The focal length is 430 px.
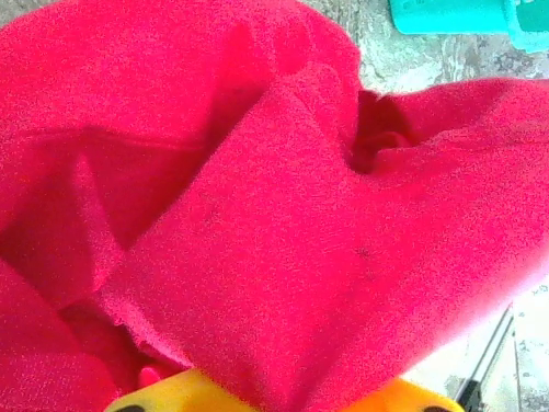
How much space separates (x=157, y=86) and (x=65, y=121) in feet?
0.089

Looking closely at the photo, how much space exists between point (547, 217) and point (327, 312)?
5.3cm

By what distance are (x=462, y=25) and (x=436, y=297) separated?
1.080ft

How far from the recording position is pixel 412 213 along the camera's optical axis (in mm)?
93

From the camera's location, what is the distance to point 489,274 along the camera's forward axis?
0.081 m

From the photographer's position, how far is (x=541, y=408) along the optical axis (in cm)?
73.6

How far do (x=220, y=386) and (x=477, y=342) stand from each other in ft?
1.939

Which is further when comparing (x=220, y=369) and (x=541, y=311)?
(x=541, y=311)

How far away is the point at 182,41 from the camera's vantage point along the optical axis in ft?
0.410

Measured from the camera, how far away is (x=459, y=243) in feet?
0.274

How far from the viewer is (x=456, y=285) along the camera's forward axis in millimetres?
78

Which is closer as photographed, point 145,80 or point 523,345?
point 145,80

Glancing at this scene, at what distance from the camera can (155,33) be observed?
12.0cm

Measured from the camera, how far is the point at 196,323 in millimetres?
83

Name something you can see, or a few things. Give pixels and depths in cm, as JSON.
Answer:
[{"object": "red cloth", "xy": [283, 267], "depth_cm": 8.3}]

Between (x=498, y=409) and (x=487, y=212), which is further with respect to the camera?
(x=498, y=409)

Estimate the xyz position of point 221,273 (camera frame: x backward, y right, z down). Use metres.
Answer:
(-0.085, -0.010, 0.013)

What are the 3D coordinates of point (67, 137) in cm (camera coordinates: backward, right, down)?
(-10.7, -5.2, -1.7)
